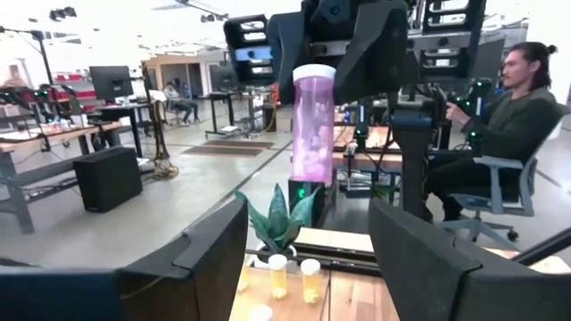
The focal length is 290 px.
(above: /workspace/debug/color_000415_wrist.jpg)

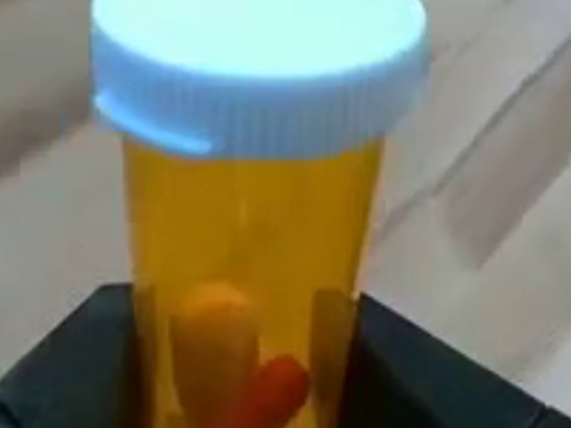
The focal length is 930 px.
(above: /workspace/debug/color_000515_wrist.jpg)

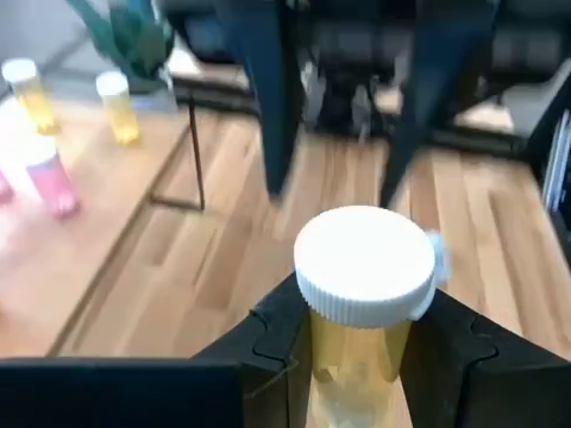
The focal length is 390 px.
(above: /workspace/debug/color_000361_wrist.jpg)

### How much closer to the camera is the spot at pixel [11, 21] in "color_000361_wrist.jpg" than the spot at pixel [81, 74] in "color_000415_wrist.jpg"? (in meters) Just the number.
2.05

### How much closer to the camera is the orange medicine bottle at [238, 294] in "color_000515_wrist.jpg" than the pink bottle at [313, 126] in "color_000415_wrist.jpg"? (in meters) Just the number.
0.06

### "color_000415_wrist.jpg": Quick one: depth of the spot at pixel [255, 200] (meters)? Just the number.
3.17

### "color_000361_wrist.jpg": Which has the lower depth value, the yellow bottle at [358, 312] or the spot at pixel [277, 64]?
yellow bottle at [358, 312]

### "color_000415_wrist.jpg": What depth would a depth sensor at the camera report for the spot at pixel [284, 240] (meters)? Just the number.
0.62

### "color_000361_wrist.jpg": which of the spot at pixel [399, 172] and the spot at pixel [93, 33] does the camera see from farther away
spot at pixel [93, 33]

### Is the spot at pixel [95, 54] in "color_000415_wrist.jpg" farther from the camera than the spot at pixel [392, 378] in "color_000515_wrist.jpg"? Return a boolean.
True

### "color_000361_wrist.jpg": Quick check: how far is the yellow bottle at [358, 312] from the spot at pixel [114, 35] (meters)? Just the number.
0.58

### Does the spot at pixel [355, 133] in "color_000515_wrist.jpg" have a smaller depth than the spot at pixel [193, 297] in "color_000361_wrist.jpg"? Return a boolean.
True

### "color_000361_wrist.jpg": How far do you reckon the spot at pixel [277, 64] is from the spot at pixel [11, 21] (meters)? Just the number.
3.31

